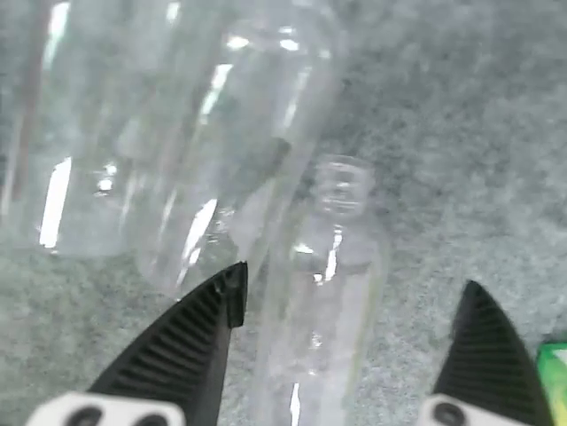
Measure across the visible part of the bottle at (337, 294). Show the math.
Actual size: about 4.9 cm
Edge pixels: (268, 286), (378, 300)
Size in pixels = sqrt((378 - 268)^2 + (300 - 286)^2) = 111 px
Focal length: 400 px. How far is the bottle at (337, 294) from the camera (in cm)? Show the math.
Distance = focal length * actual size / size in pixels = 400 * 4.9 / 111 = 17.7 cm
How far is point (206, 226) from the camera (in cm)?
16.1
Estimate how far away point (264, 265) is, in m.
0.168
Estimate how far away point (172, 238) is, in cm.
16.3
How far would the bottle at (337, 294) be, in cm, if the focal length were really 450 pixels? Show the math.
Distance = focal length * actual size / size in pixels = 450 * 4.9 / 111 = 19.9 cm
